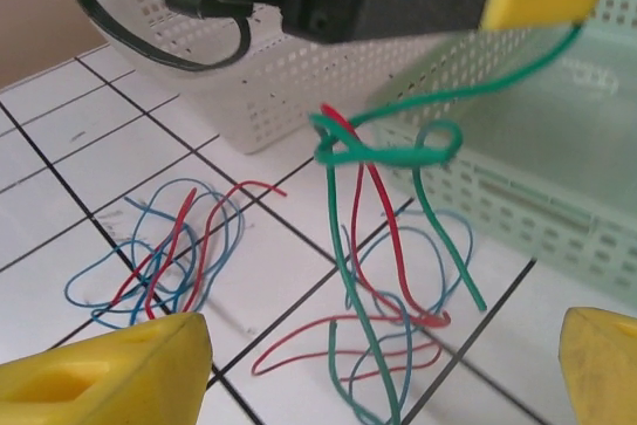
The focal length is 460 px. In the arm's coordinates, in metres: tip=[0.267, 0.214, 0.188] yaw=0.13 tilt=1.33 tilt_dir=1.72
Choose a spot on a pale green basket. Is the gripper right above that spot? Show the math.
Pale green basket: at (604, 166)
Going straight down, the gripper lands: below the image
Gap right in the image ~ 0.161 m
Gap up in the image ~ 0.223 m
Image right, in the arm's axes = (cos(yaw), sin(yaw)) = (cos(0.13), sin(0.13)) = (0.992, 0.130)
Image up, in the arm's axes = (-sin(yaw), cos(yaw)) = (-0.130, 0.992)
Move = gap right * image right + gap up * image up = 0.161 * (0.992, 0.130) + 0.223 * (-0.130, 0.992) = (0.131, 0.242) m
Goal = tip + move = (0.267, 0.214) + (0.131, 0.242) = (0.398, 0.456) m
Distance to move = sqrt(0.131**2 + 0.242**2) = 0.275 m
Lined up (within 0.02 m)? 0.275 >= 0.02, so no
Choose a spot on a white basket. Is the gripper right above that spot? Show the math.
White basket: at (259, 98)
Going straight down, the gripper lands: below the image
Gap right in the image ~ -0.103 m
Gap up in the image ~ 0.263 m
Image right, in the arm's axes = (cos(yaw), sin(yaw)) = (cos(0.13), sin(0.13)) = (0.992, 0.130)
Image up, in the arm's axes = (-sin(yaw), cos(yaw)) = (-0.130, 0.992)
Move = gap right * image right + gap up * image up = -0.103 * (0.992, 0.130) + 0.263 * (-0.130, 0.992) = (-0.136, 0.248) m
Goal = tip + move = (0.267, 0.214) + (-0.136, 0.248) = (0.131, 0.462) m
Distance to move = sqrt((-0.136)**2 + 0.248**2) = 0.283 m
Lined up (within 0.02 m)? 0.283 >= 0.02, so no
